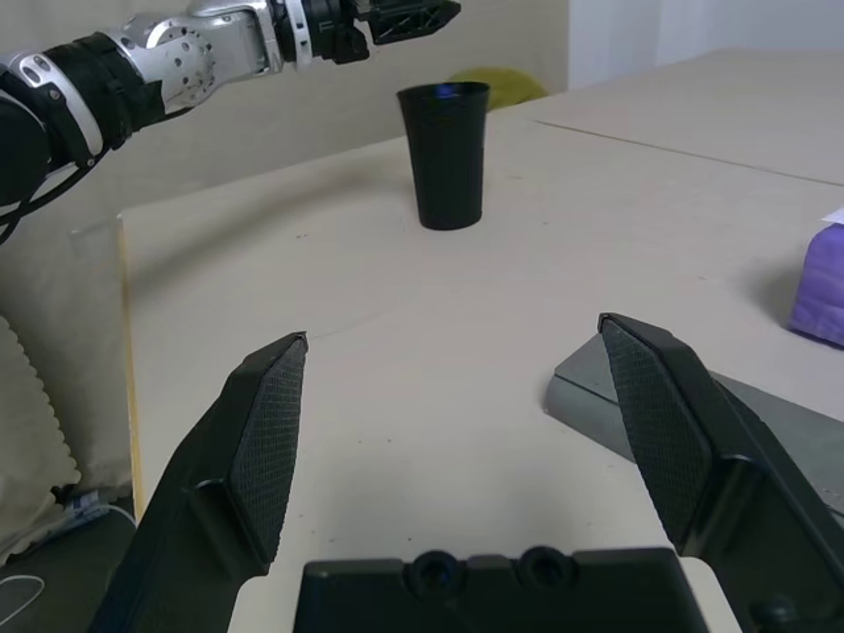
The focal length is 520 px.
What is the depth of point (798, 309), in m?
0.305
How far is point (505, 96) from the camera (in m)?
1.255
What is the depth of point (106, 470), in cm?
114.3
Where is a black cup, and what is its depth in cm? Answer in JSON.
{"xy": [443, 112], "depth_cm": 44.1}
